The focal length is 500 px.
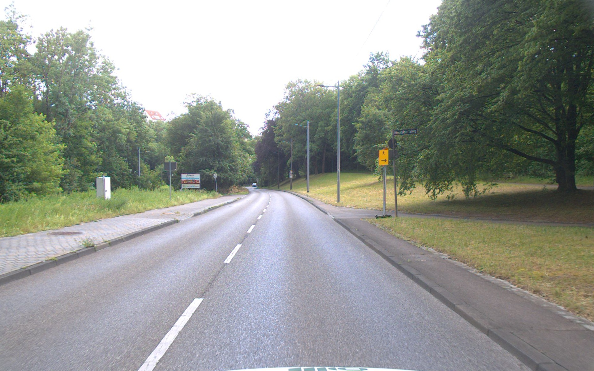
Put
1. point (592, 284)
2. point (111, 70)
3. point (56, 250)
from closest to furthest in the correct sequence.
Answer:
point (592, 284)
point (56, 250)
point (111, 70)

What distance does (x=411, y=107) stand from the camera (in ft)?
73.8

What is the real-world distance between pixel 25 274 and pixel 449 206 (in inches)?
833

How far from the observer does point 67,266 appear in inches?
385

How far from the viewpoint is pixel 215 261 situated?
1005 cm

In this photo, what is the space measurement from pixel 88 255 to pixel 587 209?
55.5ft

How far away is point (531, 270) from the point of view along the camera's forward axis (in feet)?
24.8

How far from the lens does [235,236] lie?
14.8m

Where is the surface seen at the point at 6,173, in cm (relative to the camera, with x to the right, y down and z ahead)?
(-2291, -67, 3872)

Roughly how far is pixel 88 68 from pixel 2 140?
20439 mm

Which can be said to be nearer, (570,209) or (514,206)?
(570,209)

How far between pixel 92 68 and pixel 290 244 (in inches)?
1942

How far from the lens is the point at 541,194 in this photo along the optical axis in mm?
25020

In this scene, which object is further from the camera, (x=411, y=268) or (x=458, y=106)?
(x=458, y=106)

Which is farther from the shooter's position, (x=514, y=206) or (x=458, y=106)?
(x=514, y=206)

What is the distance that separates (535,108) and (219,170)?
5334 cm

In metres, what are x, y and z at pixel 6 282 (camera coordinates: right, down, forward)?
(-4.65, 1.50, 7.86)

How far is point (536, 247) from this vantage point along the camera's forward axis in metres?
9.39

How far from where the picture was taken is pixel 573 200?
21979 mm

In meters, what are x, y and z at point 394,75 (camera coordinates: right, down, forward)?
(4.33, -4.80, 23.41)

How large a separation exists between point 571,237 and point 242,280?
22.7ft

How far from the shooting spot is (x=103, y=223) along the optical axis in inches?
740

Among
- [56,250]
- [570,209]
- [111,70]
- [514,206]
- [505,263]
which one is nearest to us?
[505,263]
